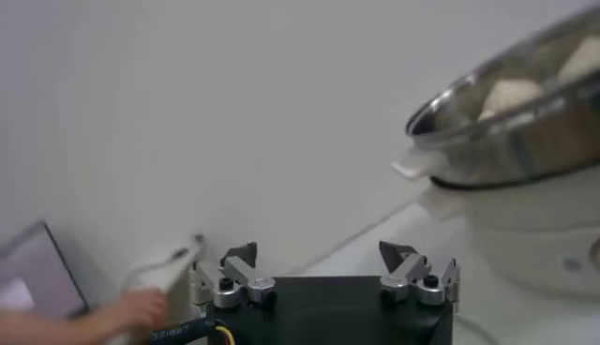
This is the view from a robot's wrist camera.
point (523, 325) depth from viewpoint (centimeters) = 32.3
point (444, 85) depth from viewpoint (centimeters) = 68.0
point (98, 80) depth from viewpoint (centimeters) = 68.8
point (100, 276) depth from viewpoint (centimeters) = 78.2
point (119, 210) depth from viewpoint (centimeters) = 74.7
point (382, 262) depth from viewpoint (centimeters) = 58.3
